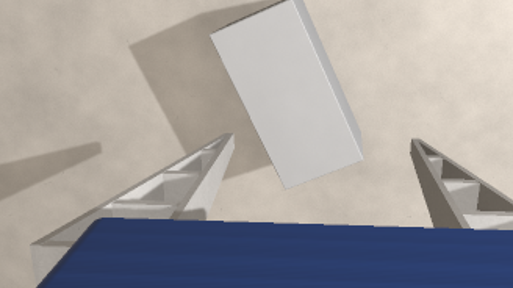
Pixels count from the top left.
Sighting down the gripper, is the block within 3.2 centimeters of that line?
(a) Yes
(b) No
(a)
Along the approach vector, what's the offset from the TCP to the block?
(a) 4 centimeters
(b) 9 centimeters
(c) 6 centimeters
(b)
